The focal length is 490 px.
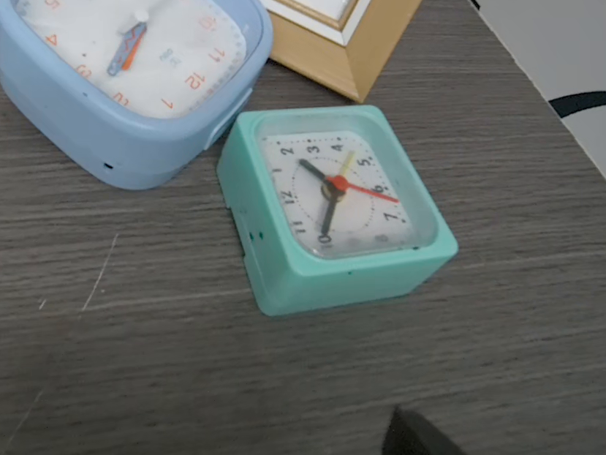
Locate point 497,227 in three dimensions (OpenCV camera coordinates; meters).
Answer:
(0.074, -0.002, 0.236)

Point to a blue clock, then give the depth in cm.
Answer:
(126, 48), 15.8 cm

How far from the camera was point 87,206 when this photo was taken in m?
0.163

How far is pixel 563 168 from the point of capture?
0.274 meters

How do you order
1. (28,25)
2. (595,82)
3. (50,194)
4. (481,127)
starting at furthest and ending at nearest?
1. (595,82)
2. (481,127)
3. (50,194)
4. (28,25)

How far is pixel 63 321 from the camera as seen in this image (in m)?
0.143

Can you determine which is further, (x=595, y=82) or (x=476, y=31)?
(x=595, y=82)

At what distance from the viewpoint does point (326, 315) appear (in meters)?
0.183

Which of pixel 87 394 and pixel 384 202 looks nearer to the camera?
pixel 87 394

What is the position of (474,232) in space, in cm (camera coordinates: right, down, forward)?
(6.4, 0.0, 23.0)

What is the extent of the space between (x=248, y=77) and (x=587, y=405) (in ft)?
0.501

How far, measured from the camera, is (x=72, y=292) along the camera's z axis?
0.147 m

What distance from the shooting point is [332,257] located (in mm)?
160

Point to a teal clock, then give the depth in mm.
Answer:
(338,207), 172 mm

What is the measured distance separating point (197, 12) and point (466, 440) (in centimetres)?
16.1

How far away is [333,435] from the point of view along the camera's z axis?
0.165m

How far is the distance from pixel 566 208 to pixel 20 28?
0.238 m

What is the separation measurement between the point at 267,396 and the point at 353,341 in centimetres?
3.6

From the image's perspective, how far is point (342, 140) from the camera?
0.616ft
